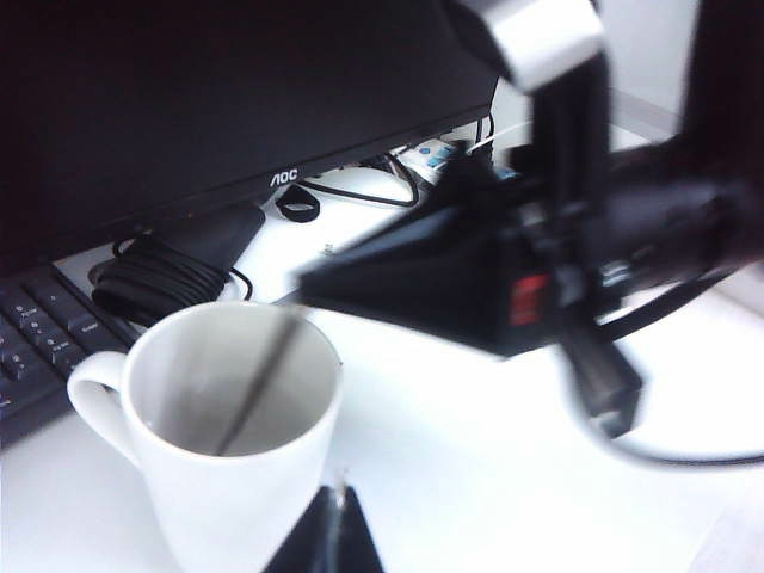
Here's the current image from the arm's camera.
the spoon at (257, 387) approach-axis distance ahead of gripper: 137 mm
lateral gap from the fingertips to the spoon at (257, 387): 56 mm to the left
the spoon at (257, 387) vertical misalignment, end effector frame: 87 mm down
